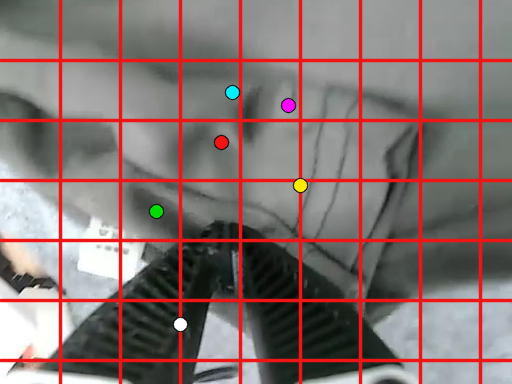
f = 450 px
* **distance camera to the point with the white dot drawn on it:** 97 millimetres
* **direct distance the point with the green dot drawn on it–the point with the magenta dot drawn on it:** 57 millimetres
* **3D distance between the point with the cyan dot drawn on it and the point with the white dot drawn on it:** 64 millimetres
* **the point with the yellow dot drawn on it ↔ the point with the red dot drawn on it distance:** 27 millimetres
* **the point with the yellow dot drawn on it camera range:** 135 millimetres
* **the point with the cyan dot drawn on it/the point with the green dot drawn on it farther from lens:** The point with the green dot drawn on it
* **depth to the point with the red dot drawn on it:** 133 millimetres
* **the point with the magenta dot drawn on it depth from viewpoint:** 124 millimetres
